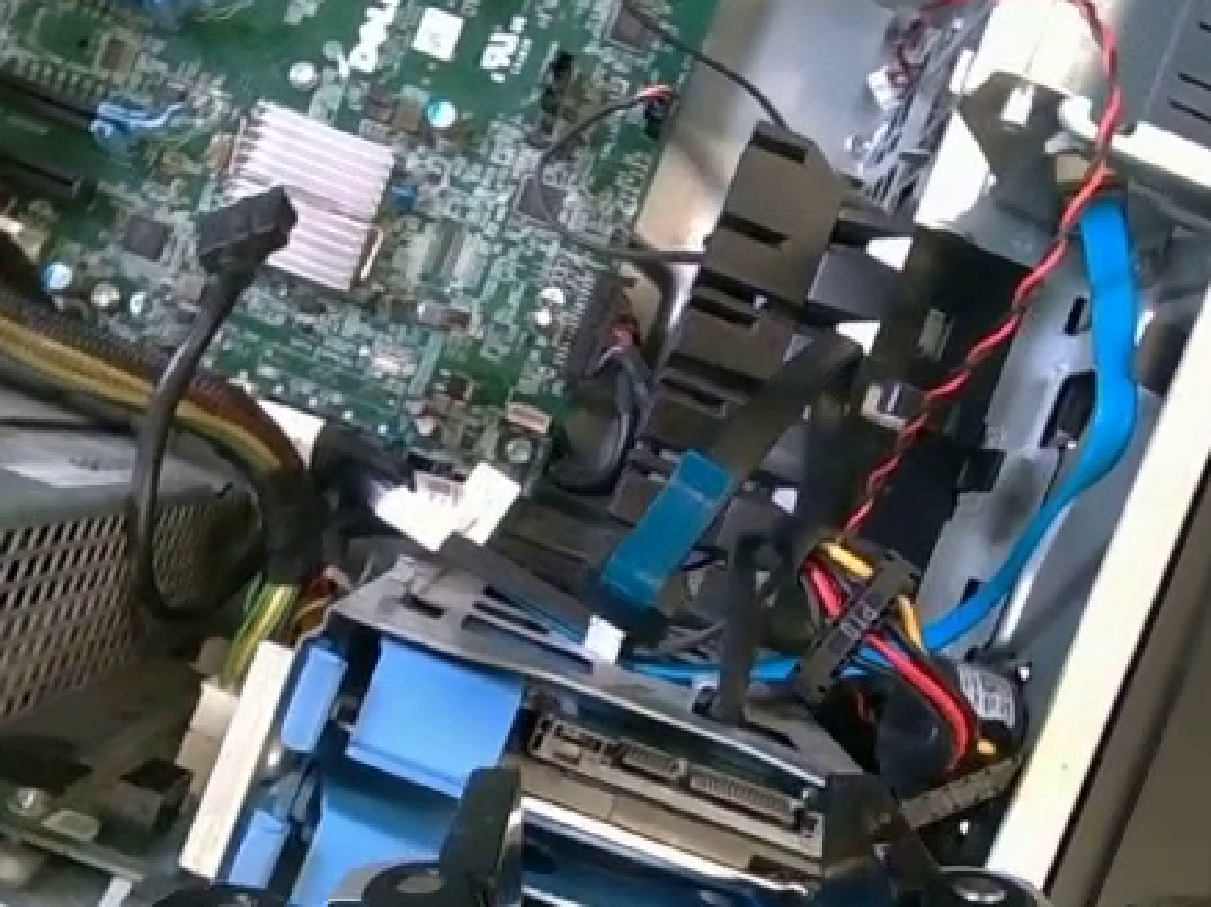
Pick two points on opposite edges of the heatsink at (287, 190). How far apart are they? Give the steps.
Real size: about 4.7 cm
Edges: (229, 169), (376, 224)
Size in the image = sqrt((376 - 229)^2 + (224 - 169)^2) = 157 px
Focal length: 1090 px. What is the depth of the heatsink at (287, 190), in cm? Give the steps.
Depth = focal length * real size / size in the image = 1090 * 4.7 / 157 = 32.6 cm
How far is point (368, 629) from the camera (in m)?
0.201
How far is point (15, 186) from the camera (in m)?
0.319
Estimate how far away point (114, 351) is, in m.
0.248
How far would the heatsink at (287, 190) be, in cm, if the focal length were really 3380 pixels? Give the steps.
Depth = focal length * real size / size in the image = 3380 * 4.7 / 157 = 101.2 cm
